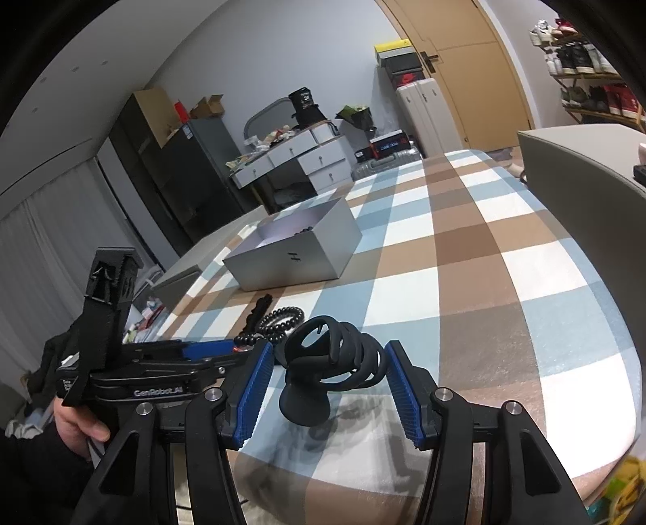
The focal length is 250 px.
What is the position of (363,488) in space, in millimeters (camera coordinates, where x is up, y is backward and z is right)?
(-108, -96, 17)

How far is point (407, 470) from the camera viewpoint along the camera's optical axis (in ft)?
0.311

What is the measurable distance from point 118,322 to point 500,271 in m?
0.286

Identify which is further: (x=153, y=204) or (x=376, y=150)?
(x=153, y=204)

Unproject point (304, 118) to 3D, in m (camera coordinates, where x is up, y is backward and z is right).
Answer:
(1.181, -1.539, -0.187)

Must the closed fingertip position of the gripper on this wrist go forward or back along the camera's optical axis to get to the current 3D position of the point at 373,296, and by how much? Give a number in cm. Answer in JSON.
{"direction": "forward", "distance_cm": 9.6}

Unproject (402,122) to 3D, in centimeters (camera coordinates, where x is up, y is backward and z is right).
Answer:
(132.6, -171.7, 60.7)

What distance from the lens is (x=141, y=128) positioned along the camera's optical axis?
1.680 m

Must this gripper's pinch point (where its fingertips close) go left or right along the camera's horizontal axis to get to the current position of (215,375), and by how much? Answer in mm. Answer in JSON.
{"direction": "left", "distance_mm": 82}

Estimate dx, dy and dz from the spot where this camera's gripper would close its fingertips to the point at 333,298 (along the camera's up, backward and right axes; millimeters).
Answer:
(18, -124, 2)

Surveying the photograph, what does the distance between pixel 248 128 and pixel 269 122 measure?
22.9 centimetres

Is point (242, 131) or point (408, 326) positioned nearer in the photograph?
point (408, 326)

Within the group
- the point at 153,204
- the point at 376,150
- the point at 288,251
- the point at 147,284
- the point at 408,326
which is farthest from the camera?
the point at 153,204

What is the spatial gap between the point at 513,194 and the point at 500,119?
213.6cm

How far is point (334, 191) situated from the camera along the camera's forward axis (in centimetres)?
66.0

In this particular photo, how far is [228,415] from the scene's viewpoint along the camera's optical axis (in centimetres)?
6.5

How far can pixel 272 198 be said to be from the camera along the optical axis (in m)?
2.207

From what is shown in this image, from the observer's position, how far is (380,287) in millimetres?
231

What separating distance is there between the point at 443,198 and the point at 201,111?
2.544 meters

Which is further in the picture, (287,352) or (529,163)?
(529,163)

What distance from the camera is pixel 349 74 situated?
5.022ft

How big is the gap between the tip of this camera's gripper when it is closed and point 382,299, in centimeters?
10.0

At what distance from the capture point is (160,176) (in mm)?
2029

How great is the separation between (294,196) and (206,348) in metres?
2.021

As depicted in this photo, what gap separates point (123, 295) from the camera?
13.1 centimetres

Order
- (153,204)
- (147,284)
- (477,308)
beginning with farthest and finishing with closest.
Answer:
(153,204) > (147,284) > (477,308)

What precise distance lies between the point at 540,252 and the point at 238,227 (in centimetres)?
71.8
